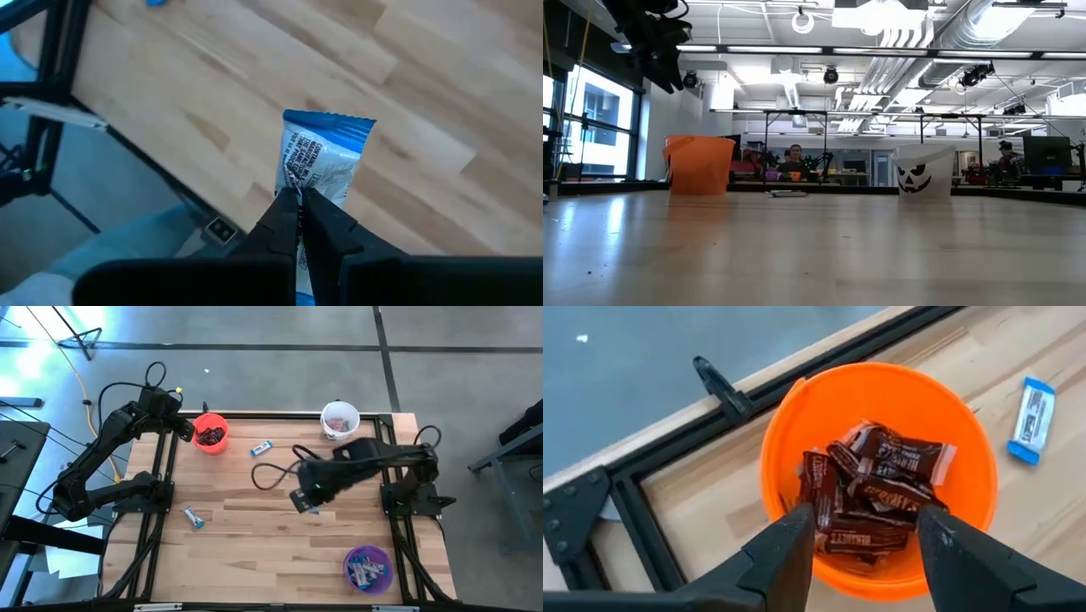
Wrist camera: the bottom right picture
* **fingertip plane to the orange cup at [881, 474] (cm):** 15.4
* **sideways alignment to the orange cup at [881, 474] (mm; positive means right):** 22
